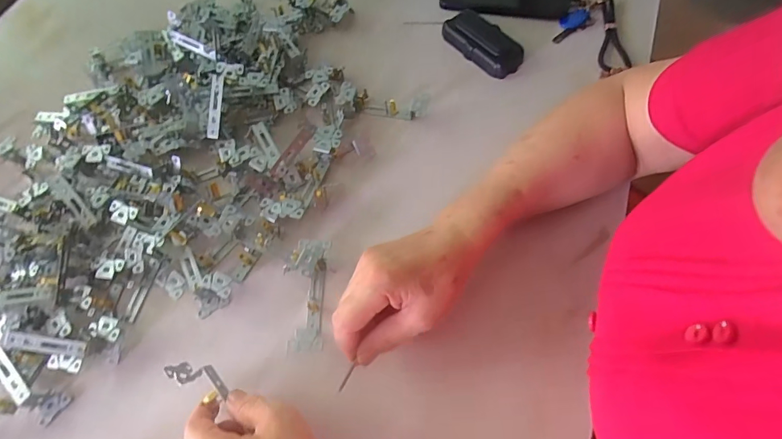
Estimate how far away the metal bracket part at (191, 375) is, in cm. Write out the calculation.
Endpoints: (164, 367), (229, 392)
Actual span ≈ 5.9 cm
Span in the image = sqrt((229 - 164)^2 + (392 - 367)^2) = 70 px
Focal length ≈ 420 px
Distance from the camera = focal length * actual span / span in the image = 420 * 5.9 / 70 = 35.4 cm
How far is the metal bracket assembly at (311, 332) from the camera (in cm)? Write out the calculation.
Endpoints: (308, 239), (300, 352)
Actual span ≈ 10.8 cm
Span in the image = sqrt((308 - 300)^2 + (352 - 239)^2) = 113 px
Distance from the camera = focal length * actual span / span in the image = 420 * 10.8 / 113 = 40.1 cm
